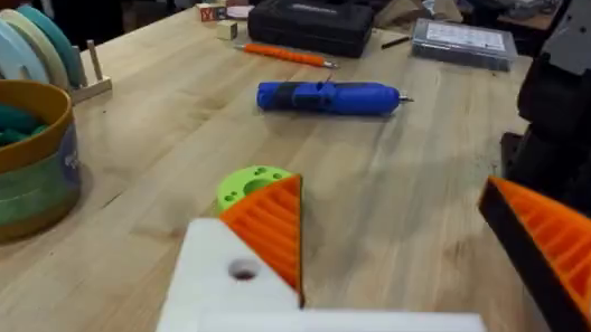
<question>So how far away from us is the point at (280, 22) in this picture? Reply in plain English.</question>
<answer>Somewhere near 78.3 centimetres.</answer>
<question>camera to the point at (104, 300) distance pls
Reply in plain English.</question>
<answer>Its depth is about 32.1 centimetres.</answer>
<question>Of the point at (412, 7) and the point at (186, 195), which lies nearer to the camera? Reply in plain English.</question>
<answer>The point at (186, 195) is nearer.</answer>
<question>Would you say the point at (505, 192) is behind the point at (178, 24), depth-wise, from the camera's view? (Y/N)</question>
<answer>N.</answer>
